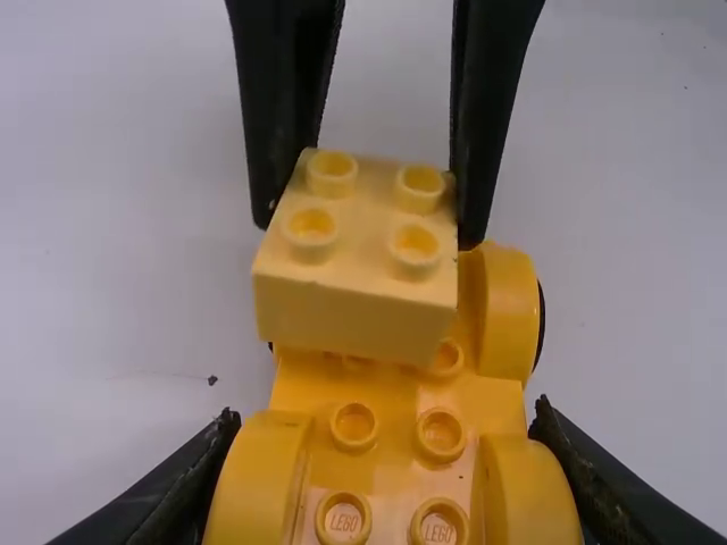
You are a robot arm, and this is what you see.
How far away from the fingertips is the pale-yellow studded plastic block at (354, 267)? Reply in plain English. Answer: The distance from the fingertips to the pale-yellow studded plastic block at (354, 267) is 4.2 centimetres.
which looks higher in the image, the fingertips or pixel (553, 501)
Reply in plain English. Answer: The fingertips are higher in the image.
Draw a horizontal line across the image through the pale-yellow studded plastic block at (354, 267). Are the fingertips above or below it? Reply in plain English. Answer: The fingertips appear below the pale-yellow studded plastic block at (354, 267) in the image.
